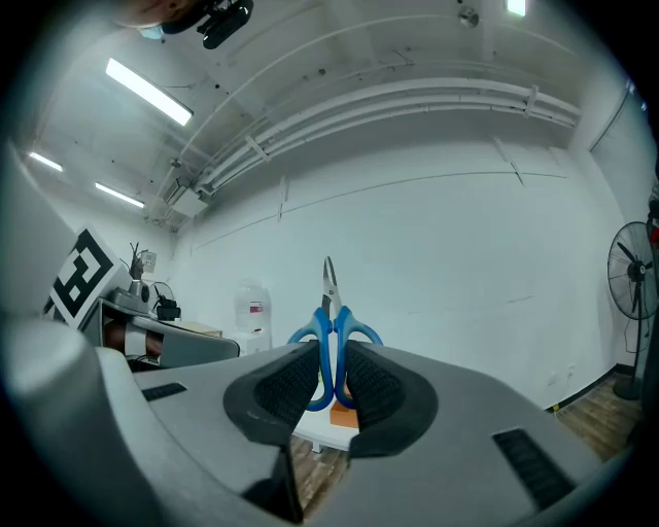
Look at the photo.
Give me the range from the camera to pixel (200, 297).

Around 6.6 feet

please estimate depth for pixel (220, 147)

Around 5.8 feet

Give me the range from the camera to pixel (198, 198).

Around 6.8 feet

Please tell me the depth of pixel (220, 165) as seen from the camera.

Around 5.0 feet

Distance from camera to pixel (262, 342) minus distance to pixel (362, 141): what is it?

Around -0.8 feet

